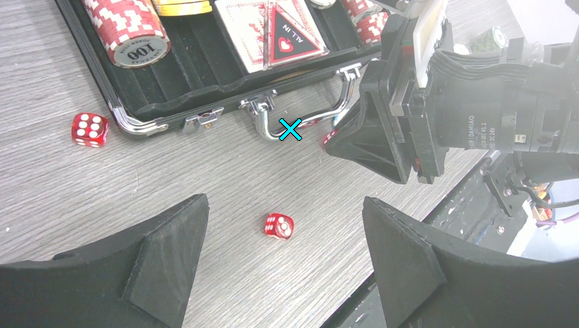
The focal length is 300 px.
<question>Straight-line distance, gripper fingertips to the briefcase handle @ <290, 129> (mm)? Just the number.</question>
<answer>123</answer>
